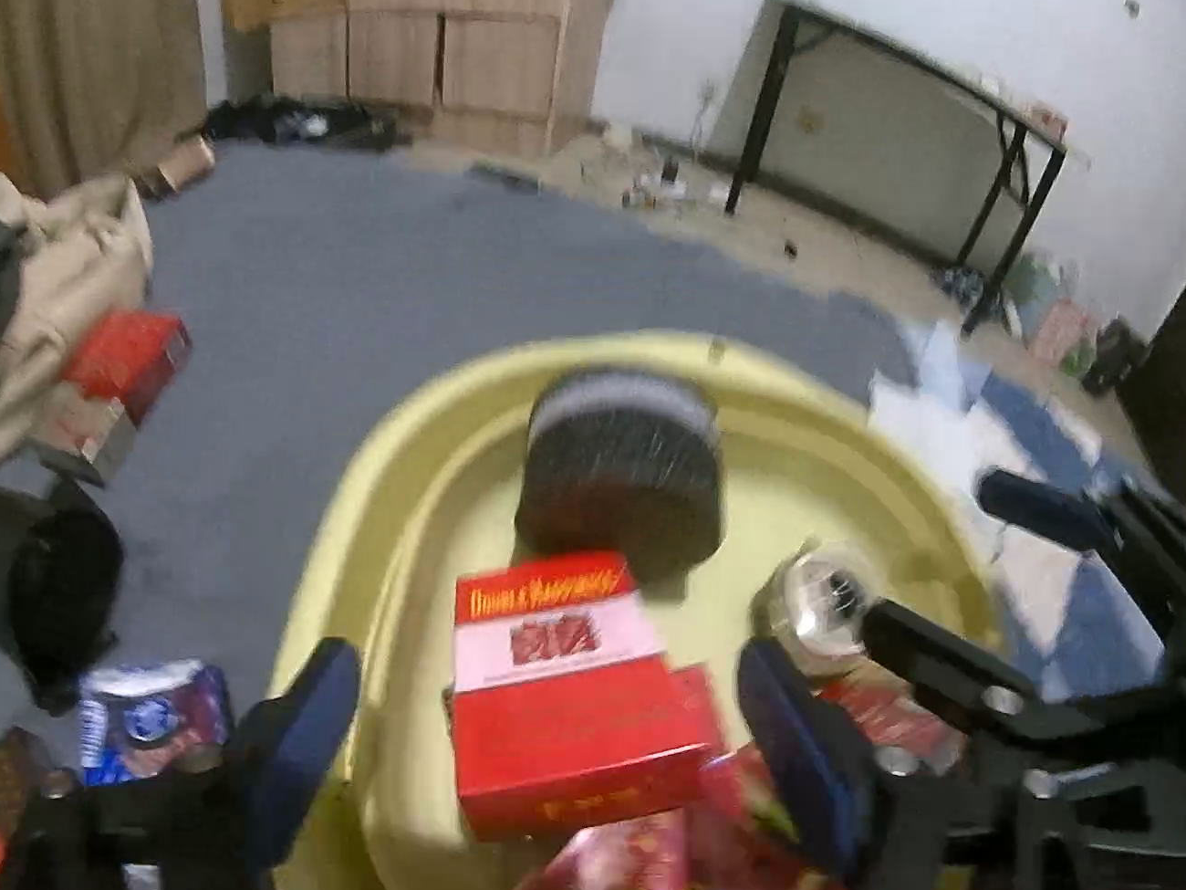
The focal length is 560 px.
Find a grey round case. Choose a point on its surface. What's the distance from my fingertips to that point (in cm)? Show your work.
Where the fingertips would meet: at (542, 640), depth ≈ 13.1 cm
Grey round case: at (625, 471), depth ≈ 15.9 cm
Forward = object depth - fingertip depth = 15.9 - 13.1 = 2.8 cm
Right of the fingertips ≈ 2.4 cm
Down from the fingertips ≈ -4.1 cm
Distance = √(forward² + right² + down²) = √(2.8² + 2.4² + (-4.1)²) = 5.5 cm
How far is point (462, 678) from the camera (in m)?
0.136
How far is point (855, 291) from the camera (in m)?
1.278
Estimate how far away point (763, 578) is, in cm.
20.8
